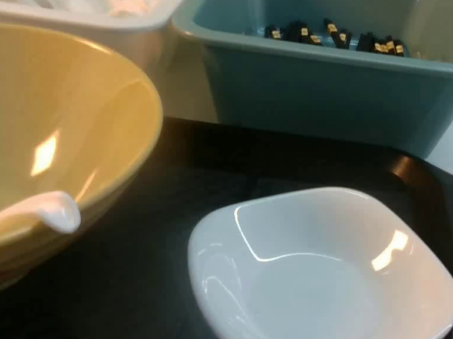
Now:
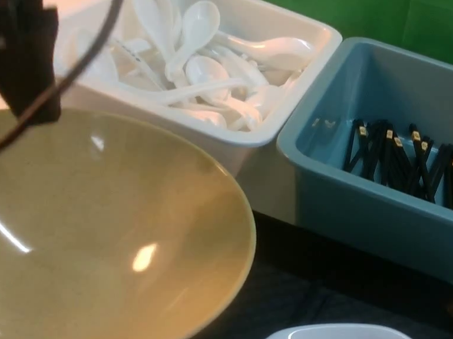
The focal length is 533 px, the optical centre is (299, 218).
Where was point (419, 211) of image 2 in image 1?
[344, 59]
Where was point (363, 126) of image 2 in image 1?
[276, 31]
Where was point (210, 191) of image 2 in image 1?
[106, 79]
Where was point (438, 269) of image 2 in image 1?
[380, 135]
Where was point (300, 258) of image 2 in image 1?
[231, 154]
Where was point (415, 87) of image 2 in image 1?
out of view
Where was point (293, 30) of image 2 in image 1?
out of view
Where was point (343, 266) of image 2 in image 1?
[280, 154]
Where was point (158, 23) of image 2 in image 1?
out of view
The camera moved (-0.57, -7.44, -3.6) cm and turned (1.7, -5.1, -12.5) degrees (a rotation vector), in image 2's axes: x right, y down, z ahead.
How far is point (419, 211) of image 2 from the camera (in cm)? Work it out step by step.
In image 1: (344, 59)
Lens distortion: small
With the camera's turn undone = (344, 59) rotated by (-1.7, 5.1, 12.5) degrees = (423, 93)
Shift in y = 93 − 211 = -118 px
Pixels from centre = 93 − 218 = -125 px
Depth = (focal length × move down − pixels from centre × move ahead) / shift = (533 × (-7.44) − (-125) × (-3.6)) / (-118) = (-3965.52 − 450) / (-118) = -4415.52 / (-118) = 37.4 cm
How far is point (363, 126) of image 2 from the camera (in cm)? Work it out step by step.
In image 1: (276, 31)
Lens distortion: small
With the camera's turn undone = (276, 31) rotated by (-1.7, 5.1, 12.5) degrees = (362, 52)
Shift in y = 52 − 126 = -74 px
Pixels from centre = 52 − 218 = -166 px
Depth = (focal length × move down − pixels from centre × move ahead) / shift = (533 × (-7.44) − (-166) × (-3.6)) / (-74) = (-3965.52 − 597.6) / (-74) = -4563.12 / (-74) = 61.7 cm
